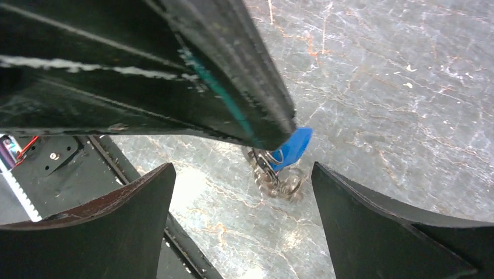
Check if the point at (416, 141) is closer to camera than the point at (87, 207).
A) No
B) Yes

A

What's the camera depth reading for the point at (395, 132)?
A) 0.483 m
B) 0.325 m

B

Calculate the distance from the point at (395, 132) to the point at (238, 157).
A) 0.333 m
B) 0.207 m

B

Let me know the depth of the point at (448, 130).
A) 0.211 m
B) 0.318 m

B

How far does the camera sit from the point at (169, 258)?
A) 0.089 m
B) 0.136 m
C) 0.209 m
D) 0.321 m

D

